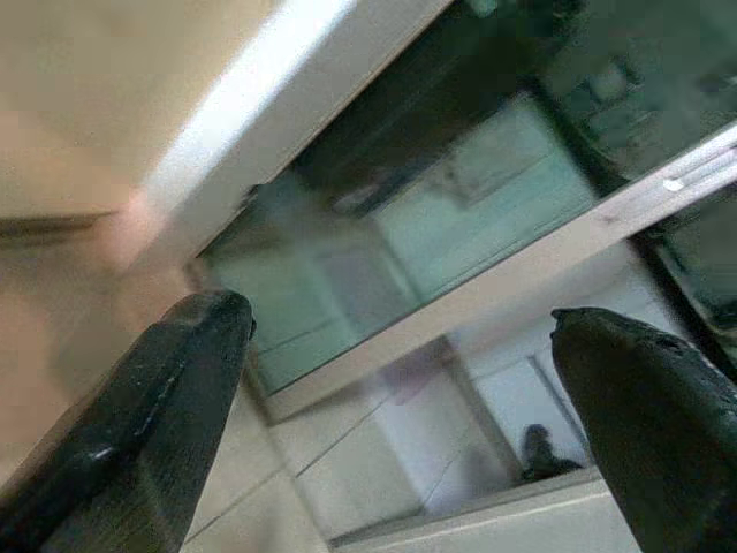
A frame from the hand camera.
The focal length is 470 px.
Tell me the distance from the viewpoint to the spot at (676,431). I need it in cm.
6.7
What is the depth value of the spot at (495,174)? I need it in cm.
79.6
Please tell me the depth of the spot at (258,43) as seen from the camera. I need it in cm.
60.7
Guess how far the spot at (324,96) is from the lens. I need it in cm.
71.4
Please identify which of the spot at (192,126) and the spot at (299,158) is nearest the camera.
spot at (192,126)
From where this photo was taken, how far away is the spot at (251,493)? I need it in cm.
87.8
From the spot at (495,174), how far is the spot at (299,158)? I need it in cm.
37.4
